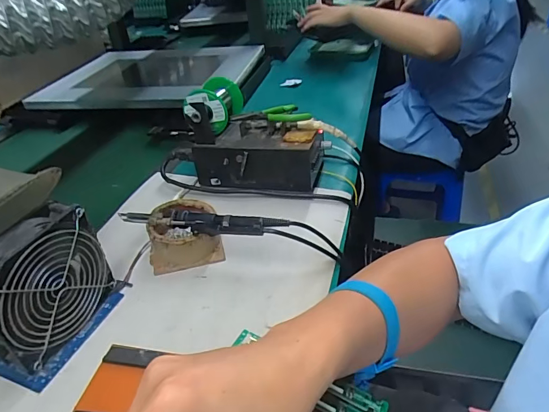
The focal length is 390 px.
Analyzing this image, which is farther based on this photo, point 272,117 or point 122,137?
point 122,137

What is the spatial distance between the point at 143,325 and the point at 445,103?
0.93 metres

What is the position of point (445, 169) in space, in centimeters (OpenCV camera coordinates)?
(49.1, -10.5, 113.3)

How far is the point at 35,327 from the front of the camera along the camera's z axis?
1.187 ft

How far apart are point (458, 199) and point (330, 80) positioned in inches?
24.64

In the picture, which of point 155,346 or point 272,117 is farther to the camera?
point 272,117

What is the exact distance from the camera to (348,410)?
0.907 feet

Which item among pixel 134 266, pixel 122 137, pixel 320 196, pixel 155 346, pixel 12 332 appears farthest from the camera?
pixel 122 137

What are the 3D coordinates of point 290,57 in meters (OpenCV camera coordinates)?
(0.044, -0.413, 1.096)

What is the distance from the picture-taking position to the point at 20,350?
1.154ft

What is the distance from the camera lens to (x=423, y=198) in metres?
1.59

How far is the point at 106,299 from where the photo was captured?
438 millimetres

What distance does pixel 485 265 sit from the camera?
12.91 inches

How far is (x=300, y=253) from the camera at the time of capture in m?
0.47

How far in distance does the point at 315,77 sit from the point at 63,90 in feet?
1.89

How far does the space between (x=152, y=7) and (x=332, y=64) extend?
0.88 m

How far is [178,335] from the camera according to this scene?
1.309ft

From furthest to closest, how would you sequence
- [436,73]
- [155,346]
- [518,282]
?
[436,73] → [155,346] → [518,282]

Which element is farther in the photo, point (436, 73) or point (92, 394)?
point (436, 73)

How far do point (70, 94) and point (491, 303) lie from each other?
2.859 ft

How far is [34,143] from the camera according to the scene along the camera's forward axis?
2.712ft

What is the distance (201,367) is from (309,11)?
953 millimetres

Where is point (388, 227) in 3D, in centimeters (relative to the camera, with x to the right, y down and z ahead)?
(25.3, 4.7, 87.2)
